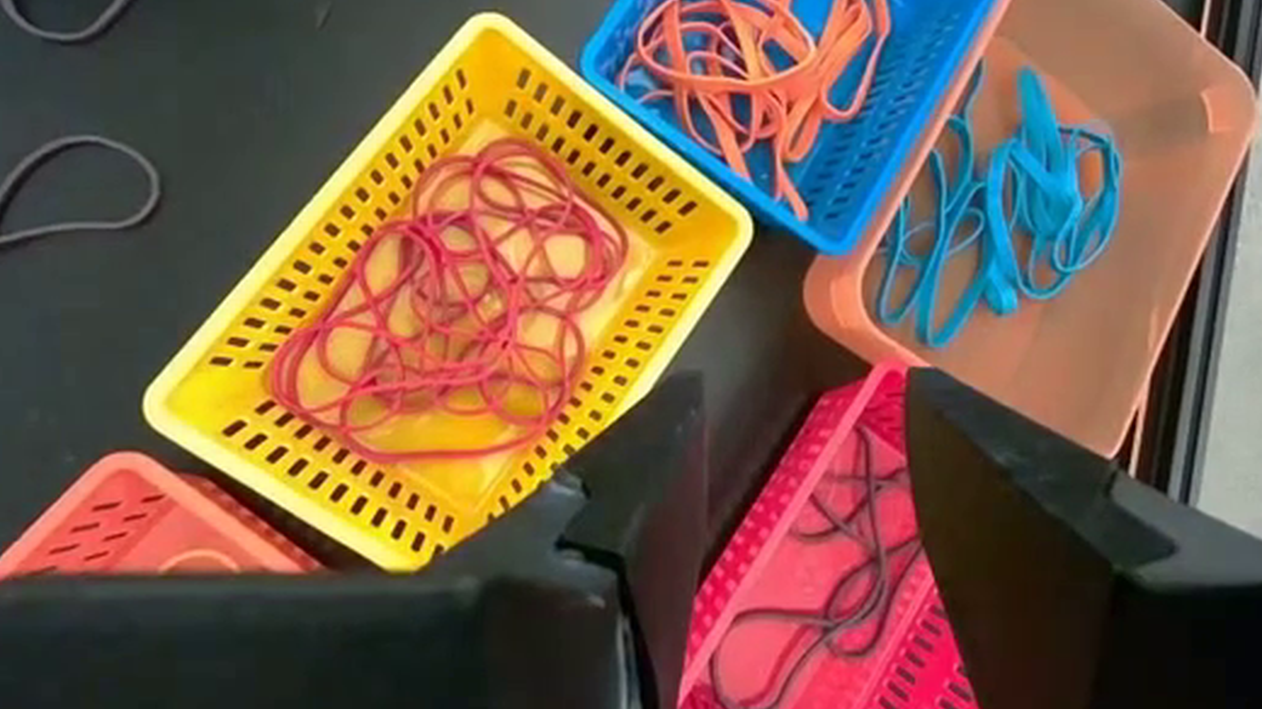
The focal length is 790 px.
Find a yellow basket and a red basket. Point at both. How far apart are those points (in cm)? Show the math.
Yellow basket: at (496, 88), depth ≈ 27.4 cm
Red basket: at (141, 520), depth ≈ 24.2 cm
Offset across the image ≈ 17.4 cm
Depth offset = 27.4 − 24.2 = 3.2 cm
Total distance = √(offset across the image² + depth offset²) = √(17.4² + 3.2²) = 17.7 cm
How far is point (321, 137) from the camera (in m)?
0.28
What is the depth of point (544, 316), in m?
0.29
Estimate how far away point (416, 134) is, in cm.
25.0
